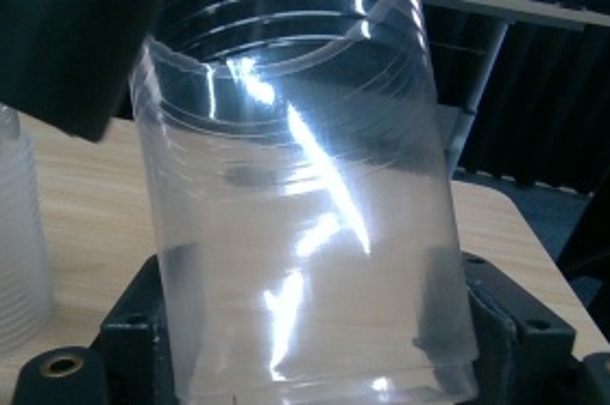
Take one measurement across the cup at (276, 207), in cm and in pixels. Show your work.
Actual size: about 4.7 cm
Opposite edges: (154, 226), (447, 181)
Size in pixels = sqrt((447 - 154)^2 + (226 - 181)^2) = 296 px
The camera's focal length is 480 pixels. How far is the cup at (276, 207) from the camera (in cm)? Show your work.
Depth = focal length * actual size / size in pixels = 480 * 4.7 / 296 = 7.6 cm
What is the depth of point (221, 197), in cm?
7.1
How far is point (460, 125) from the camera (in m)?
1.582
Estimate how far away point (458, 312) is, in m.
0.074
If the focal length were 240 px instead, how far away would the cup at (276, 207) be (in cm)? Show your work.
Depth = focal length * actual size / size in pixels = 240 * 4.7 / 296 = 3.8 cm
